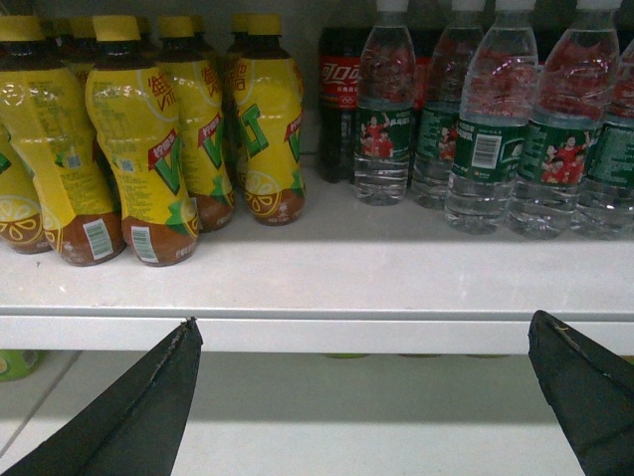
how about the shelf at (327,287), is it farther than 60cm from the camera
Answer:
No.
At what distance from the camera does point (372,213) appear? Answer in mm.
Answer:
About 470mm.
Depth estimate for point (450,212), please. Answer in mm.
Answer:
About 430mm.
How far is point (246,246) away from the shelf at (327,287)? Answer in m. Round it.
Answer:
About 0.11m.
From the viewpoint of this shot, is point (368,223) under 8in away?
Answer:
No.
